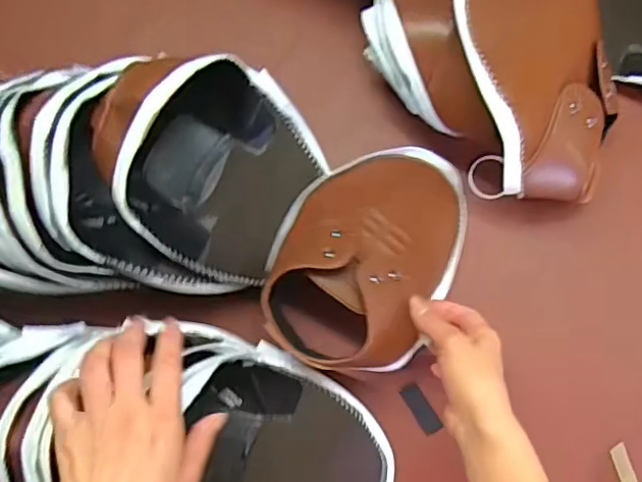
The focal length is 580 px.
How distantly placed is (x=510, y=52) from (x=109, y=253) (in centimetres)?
42.5

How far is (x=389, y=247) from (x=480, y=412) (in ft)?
0.607

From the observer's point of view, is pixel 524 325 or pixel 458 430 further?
pixel 524 325

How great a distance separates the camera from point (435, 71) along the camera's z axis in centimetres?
54.4

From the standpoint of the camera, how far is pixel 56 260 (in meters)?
0.509

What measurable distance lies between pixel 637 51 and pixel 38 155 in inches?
23.41

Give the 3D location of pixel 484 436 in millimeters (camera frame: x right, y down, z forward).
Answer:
(127, 152, 429)

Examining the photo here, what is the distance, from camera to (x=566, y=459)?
571mm

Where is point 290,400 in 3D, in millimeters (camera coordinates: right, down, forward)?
(-28, 154, 547)

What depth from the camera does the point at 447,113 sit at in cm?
56.0

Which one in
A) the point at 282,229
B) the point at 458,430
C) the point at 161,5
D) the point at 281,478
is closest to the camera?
the point at 458,430

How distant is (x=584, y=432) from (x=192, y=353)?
40.9cm

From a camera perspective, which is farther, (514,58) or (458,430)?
(514,58)

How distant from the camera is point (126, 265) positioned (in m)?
0.533

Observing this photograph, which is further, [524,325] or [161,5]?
[161,5]

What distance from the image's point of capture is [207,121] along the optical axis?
0.587 metres

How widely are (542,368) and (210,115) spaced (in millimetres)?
429

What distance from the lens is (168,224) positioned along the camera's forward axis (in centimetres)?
55.3

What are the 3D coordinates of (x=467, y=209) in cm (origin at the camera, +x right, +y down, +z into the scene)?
(15.5, -3.3, 60.7)

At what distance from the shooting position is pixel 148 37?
46.67 inches

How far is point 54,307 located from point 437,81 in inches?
16.76

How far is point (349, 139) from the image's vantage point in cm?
64.2

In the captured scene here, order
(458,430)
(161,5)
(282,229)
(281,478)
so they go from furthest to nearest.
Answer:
1. (161,5)
2. (282,229)
3. (281,478)
4. (458,430)
